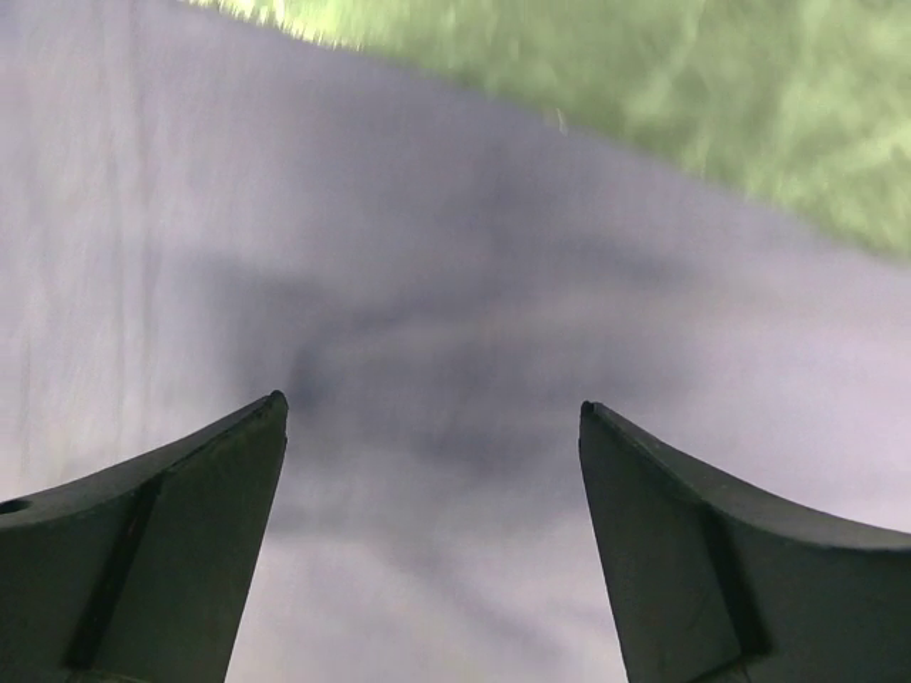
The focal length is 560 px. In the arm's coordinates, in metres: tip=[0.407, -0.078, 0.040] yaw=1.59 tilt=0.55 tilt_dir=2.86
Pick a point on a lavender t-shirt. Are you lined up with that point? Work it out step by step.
Lavender t-shirt: at (427, 285)
Where the gripper would land: (422, 379)
Gap right in the picture ≈ 0.002 m
Gap up in the picture ≈ 0.029 m
Picture right, in the arm's axes = (cos(yaw), sin(yaw)) = (cos(1.59), sin(1.59)) = (-0.019, 1.000)
Picture up, in the arm's axes = (-sin(yaw), cos(yaw)) = (-1.000, -0.019)
Move = gap right × picture right + gap up × picture up = 0.002 × (-0.019, 1.000) + 0.029 × (-1.000, -0.019) = (-0.029, 0.001) m
Goal = tip + move = (0.407, -0.078) + (-0.029, 0.001) = (0.378, -0.077) m
Distance to move = √((-0.029)² + 0.001²) = 0.029 m
Lined up (within 0.02 m)? 0.029 ≥ 0.02, so no
